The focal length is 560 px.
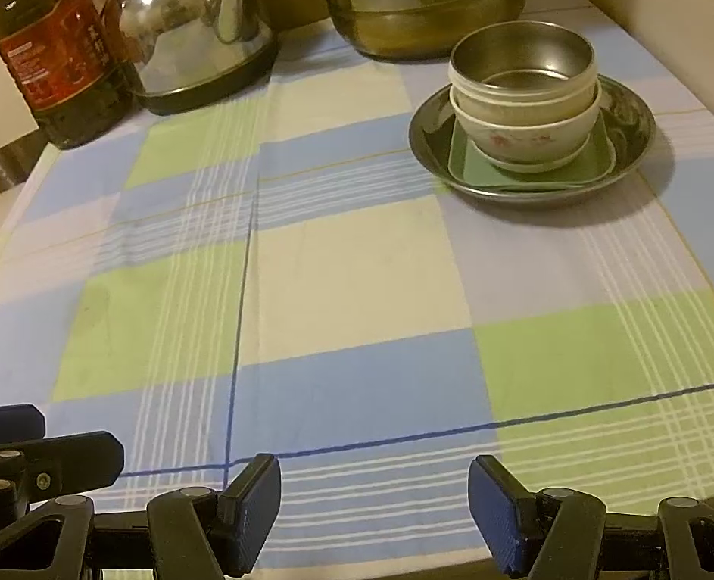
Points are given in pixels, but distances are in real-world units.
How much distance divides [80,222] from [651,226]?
23.23 inches

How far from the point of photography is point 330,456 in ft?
1.095

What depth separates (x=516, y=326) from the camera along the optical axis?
36.1 centimetres

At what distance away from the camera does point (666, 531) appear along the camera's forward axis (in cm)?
7.3

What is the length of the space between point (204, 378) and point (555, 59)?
1.247 feet

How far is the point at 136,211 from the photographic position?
23.16 inches

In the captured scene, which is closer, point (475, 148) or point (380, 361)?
point (380, 361)

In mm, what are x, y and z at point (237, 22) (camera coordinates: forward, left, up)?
(649, 150, 338)

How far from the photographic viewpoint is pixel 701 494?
25.2 cm

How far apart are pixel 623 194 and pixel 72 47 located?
70.4 cm

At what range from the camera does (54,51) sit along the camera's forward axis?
648 mm

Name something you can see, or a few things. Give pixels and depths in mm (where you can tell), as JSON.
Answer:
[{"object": "pale green square dish", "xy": [463, 153]}, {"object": "oil bottle", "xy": [43, 42], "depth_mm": 633}, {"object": "round steel plate", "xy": [634, 118], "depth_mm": 428}, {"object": "white flowered bowl", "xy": [527, 132], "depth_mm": 390}, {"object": "steel bowl", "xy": [522, 54], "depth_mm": 441}, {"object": "kettle", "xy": [194, 20], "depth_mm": 650}]

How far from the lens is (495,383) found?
337mm

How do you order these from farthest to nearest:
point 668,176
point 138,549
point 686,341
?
point 668,176 > point 686,341 > point 138,549

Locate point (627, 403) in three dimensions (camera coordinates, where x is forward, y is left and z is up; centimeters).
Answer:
(30.2, -15.9, -6.5)

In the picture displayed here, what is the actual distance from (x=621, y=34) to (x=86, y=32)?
2.317ft

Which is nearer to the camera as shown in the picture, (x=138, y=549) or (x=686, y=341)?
(x=138, y=549)

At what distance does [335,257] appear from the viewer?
1.486 ft
